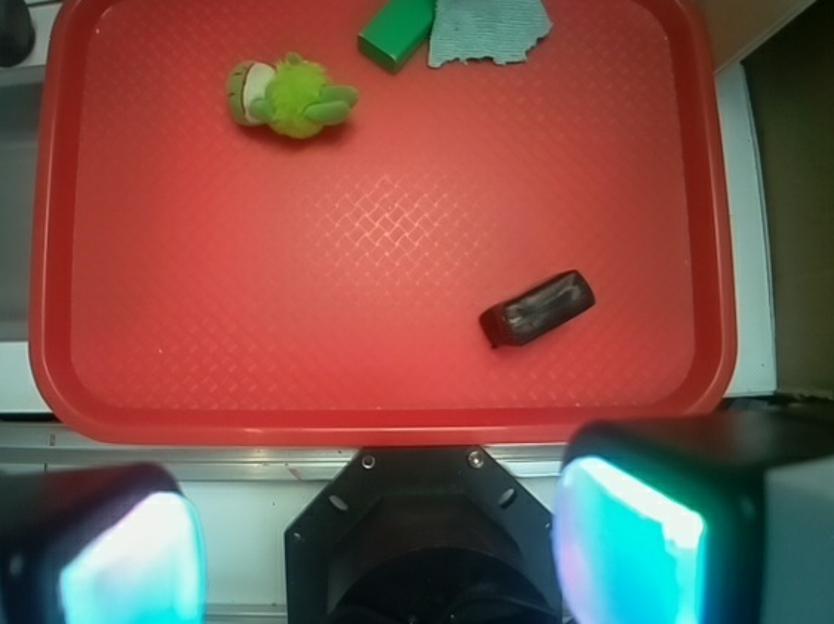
Give the pixel coordinates of the red tray.

[377, 403]

Where in the image do you see a black box, and how far from the camera (in centimeters)?

[537, 309], 25 centimeters

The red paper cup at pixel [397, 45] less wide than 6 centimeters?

Red paper cup not found.

